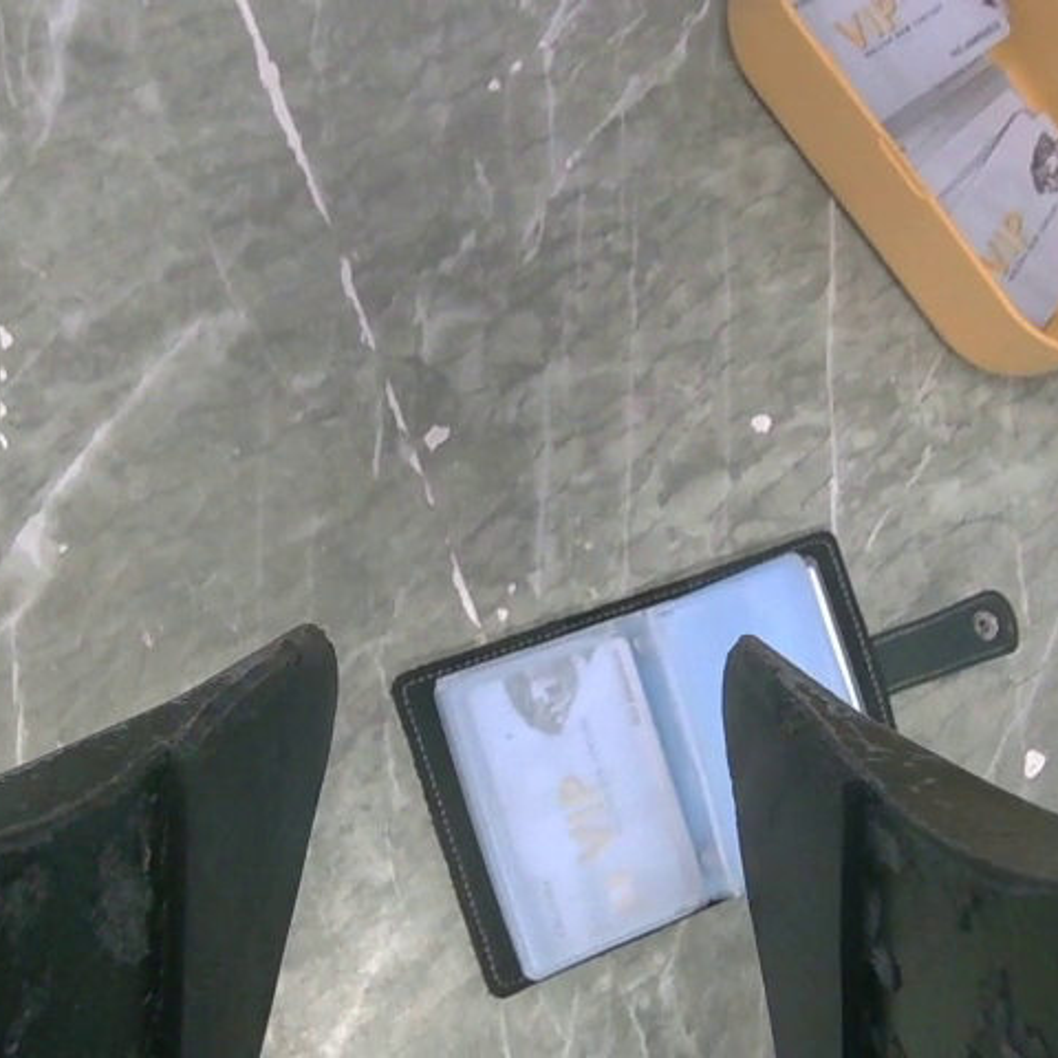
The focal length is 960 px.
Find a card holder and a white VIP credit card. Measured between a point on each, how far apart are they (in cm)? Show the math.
Card holder: pixel (565, 721), depth ~ 29.5 cm
White VIP credit card: pixel (578, 816), depth ~ 29.4 cm
Gap across the image ~ 2.9 cm
Depth gap = 29.5 - 29.4 = 0.1 cm
Distance = sqrt(gap across the image**2 + depth gap**2) = sqrt(2.9**2 + 0.1**2) = 2.9 cm
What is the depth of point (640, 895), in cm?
29.7
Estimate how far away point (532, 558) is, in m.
0.308
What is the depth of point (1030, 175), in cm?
35.9
